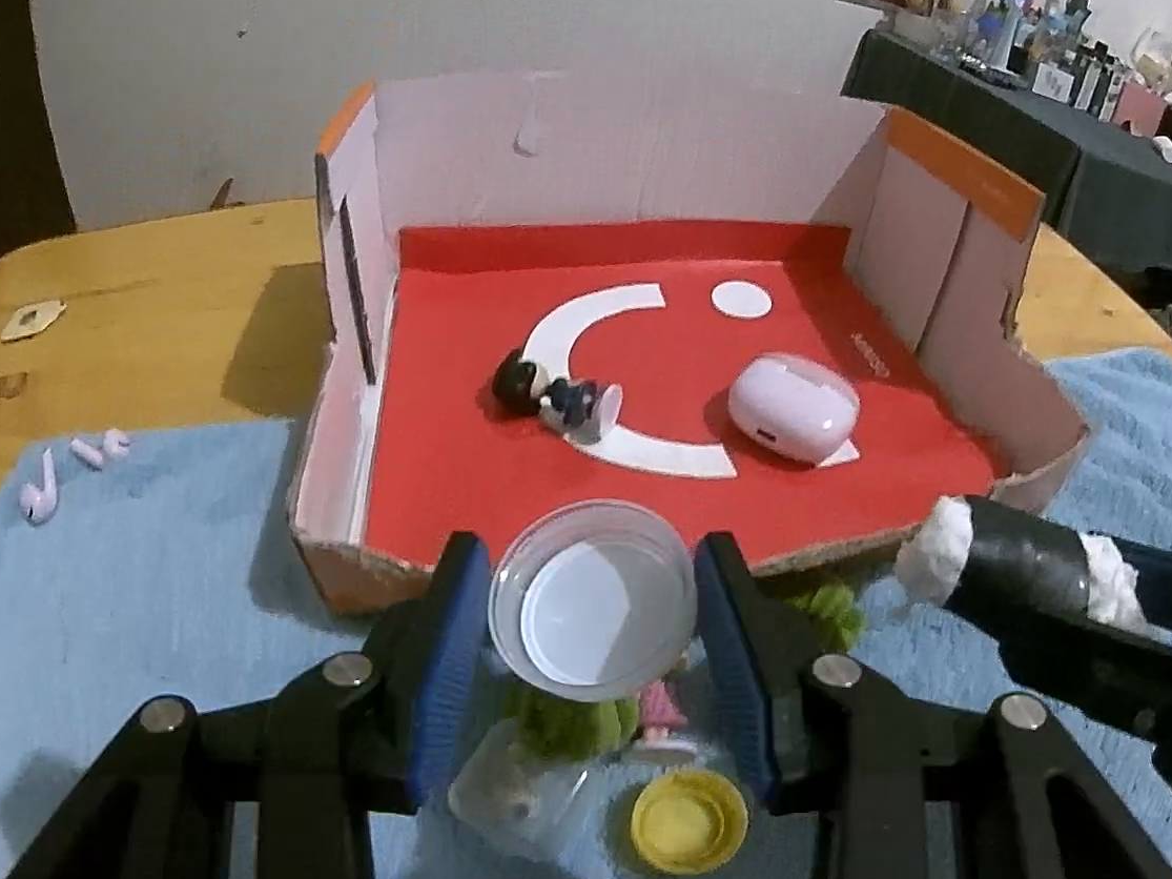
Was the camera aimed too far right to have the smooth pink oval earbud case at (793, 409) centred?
no
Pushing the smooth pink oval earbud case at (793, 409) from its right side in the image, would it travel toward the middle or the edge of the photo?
the middle
